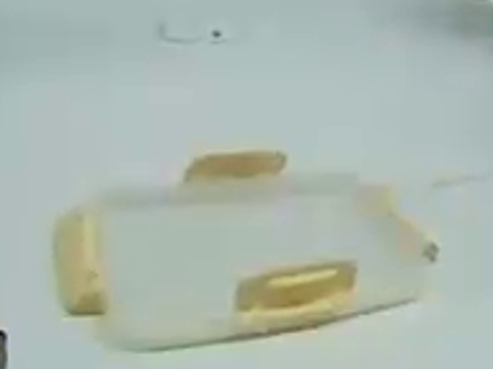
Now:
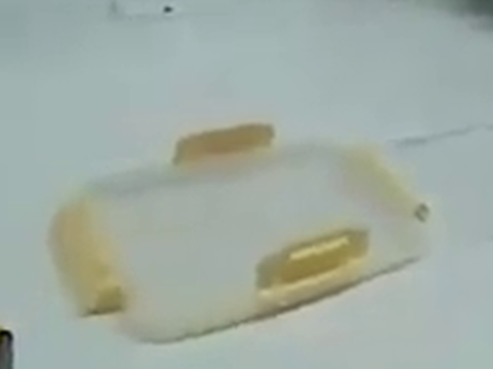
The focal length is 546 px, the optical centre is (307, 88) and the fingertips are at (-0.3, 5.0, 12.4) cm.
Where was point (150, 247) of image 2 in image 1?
[138, 257]
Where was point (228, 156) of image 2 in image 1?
[236, 179]
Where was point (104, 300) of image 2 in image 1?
[85, 303]
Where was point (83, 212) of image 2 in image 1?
[83, 220]
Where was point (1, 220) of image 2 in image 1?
[9, 220]
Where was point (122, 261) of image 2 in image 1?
[108, 269]
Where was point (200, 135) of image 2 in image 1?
[212, 157]
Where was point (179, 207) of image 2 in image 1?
[177, 224]
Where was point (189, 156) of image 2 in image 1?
[199, 176]
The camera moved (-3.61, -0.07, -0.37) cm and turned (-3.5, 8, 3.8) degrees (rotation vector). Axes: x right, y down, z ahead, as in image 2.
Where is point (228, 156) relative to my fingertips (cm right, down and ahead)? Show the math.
Same point in image 1: (236, 179)
Lens distortion: small
With the camera's turn undone = (236, 179) rotated by (3.5, -8, -3.8) degrees = (163, 154)
Shift in x = 163 - 228 = -65 px
Pixels from centre = 163 - 307 = -144 px
Depth = (focal length · move right - pixels from centre · move ahead) / shift = (546 · (-3.61) - (-144) · (-0.37)) / (-65) = (-1971.06 - 53.28) / (-65) = -2024.34 / (-65) = 31.1 cm
Right of the camera = (x - centre x) · depth / focal length = (228 - 307) · 31.1 / 546 = -4.5 cm
Down from the camera = (y - centre y) · depth / focal length = (156 - 88) · 31.1 / 546 = 3.9 cm
From the fingertips = (right, down, depth) - fingertips = (-4.5, 3.9, 31.1) - (-0.3, 5.0, 12.4) = (-4.2, -1.1, 18.7) cm
Between the fingers? no
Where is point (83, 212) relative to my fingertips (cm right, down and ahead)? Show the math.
Same point in image 1: (83, 220)
Lens distortion: large, but it has little effect on this depth
With the camera's turn undone = (83, 220) rotated by (3.5, -8, -3.8) degrees = (1, 211)
Shift in x = 1 - 83 = -82 px
Pixels from centre = 1 - 307 = -306 px
Depth = (focal length · move right - pixels from centre · move ahead) / shift = (546 · (-3.61) - (-306) · (-0.37)) / (-82) = (-1971.06 - 113.22) / (-82) = -2084.28 / (-82) = 25.4 cm
Right of the camera ≈ -11.3 cm
Down from the camera ≈ 6.2 cm
From the fingertips = (right, down, depth) - fingertips = (-11.3, 6.2, 25.4) - (-0.3, 5.0, 12.4) = (-11.0, 1.2, 13.0) cm
Between the fingers? no
